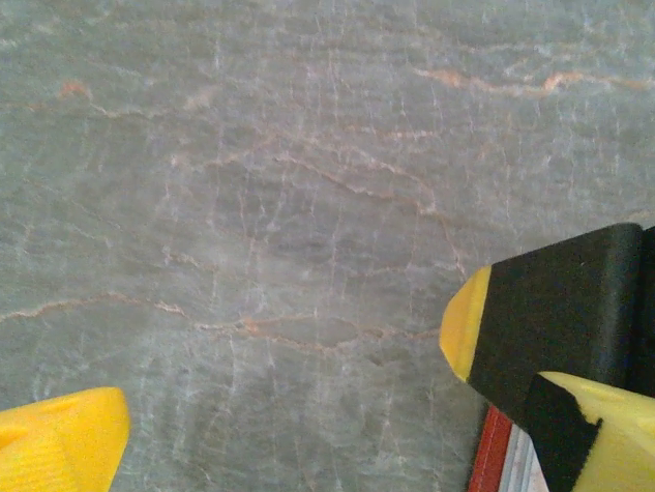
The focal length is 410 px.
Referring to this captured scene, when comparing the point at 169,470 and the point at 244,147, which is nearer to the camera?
the point at 169,470

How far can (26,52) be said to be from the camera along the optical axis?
0.819ft

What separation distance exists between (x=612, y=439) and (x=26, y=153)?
0.284 m

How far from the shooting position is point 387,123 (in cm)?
26.1

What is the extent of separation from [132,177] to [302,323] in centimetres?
12.7

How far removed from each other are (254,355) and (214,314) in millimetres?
30

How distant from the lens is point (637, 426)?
0.222 feet

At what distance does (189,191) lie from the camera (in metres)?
0.231

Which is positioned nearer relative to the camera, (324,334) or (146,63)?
(324,334)

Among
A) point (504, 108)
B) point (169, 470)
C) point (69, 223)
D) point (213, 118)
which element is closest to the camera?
point (169, 470)

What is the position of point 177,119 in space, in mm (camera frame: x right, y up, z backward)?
(-91, 77, -245)

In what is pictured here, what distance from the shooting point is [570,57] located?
297mm

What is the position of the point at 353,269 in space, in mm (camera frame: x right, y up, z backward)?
(14, -13, -226)

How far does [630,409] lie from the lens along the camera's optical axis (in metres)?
0.073

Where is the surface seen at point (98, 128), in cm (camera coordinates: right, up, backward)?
(-13.6, 6.9, -23.8)

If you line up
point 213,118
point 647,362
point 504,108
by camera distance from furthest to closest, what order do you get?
1. point 504,108
2. point 213,118
3. point 647,362

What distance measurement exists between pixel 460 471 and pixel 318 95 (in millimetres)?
228

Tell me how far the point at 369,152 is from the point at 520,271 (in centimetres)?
15.6

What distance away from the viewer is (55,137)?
0.233 m

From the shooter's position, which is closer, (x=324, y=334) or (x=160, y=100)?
(x=324, y=334)

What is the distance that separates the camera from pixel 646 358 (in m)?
0.091

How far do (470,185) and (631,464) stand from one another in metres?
0.205

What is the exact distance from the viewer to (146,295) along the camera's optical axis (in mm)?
209
